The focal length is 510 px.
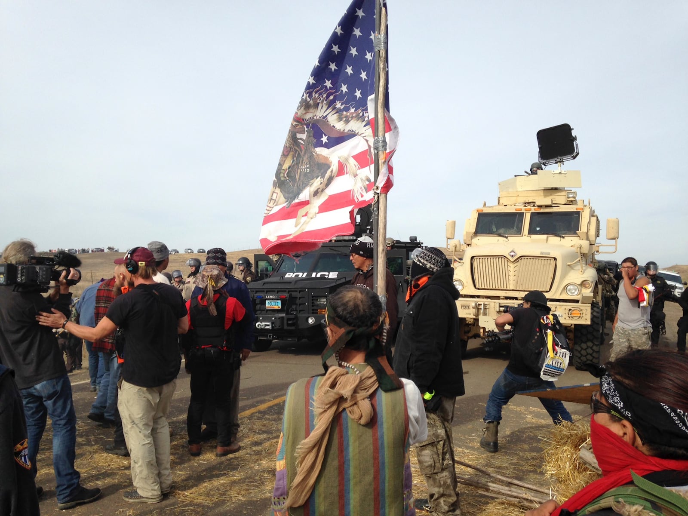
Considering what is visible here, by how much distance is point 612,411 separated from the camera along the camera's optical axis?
4.40 ft

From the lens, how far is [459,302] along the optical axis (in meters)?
9.47

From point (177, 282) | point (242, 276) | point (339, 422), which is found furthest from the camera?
point (242, 276)

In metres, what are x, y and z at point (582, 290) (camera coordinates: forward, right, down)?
(8.80, 4.13, 0.57)

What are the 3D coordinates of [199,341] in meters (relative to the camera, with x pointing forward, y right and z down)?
(4.93, -1.40, 0.81)

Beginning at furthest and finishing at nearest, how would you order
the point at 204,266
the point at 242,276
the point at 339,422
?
1. the point at 242,276
2. the point at 204,266
3. the point at 339,422

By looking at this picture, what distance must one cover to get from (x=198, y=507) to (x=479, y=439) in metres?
2.95

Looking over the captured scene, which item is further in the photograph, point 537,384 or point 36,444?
point 537,384

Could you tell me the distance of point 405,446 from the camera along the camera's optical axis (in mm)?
1901

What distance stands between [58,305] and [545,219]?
904 centimetres

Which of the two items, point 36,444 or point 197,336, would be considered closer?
point 36,444

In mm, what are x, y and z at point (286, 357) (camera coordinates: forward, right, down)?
(10484, -1191, 2058)

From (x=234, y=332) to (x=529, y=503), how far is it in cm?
304

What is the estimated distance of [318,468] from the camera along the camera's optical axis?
70.1 inches

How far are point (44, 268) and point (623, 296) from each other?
731 cm

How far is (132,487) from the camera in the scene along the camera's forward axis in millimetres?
4242

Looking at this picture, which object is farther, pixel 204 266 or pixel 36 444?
pixel 204 266

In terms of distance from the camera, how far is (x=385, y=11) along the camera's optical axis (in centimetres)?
389

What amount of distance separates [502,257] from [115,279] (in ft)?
22.9

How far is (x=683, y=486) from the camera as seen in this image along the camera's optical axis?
1211 millimetres

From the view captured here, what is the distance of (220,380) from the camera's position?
493 centimetres

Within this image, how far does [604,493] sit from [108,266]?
54792mm

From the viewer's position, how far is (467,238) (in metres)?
10.9
